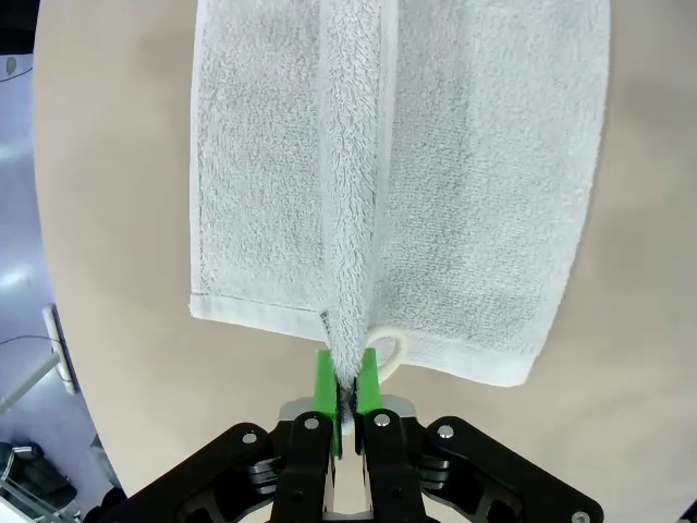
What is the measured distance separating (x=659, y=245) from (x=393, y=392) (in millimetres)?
168

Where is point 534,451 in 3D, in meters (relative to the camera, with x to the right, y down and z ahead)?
(0.124, 0.120, 0.222)

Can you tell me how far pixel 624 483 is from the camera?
229 millimetres

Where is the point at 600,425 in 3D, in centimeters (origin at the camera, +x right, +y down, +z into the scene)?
(16.7, 10.2, 20.8)

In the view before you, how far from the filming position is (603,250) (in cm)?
16.7

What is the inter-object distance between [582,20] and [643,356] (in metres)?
0.19

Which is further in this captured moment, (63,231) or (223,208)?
(63,231)

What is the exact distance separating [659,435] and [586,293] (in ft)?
0.51

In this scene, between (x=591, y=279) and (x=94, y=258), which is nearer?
(x=591, y=279)

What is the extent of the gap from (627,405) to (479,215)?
16.9 cm

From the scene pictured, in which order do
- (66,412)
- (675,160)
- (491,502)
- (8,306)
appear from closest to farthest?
(491,502)
(675,160)
(8,306)
(66,412)

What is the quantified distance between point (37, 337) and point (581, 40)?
222.5 cm

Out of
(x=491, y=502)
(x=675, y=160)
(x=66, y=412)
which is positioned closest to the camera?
(x=491, y=502)

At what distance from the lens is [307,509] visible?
0.07 m

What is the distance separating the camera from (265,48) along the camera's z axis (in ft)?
0.51

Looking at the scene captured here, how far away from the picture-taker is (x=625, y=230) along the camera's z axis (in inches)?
6.36

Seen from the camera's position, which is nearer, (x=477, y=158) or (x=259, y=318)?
(x=477, y=158)

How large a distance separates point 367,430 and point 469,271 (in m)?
0.10

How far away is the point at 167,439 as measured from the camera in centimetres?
26.8

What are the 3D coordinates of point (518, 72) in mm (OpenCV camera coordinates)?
(74, -84, 144)

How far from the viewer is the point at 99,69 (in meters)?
0.17

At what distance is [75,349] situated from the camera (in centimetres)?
25.0

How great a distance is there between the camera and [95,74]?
6.64 inches
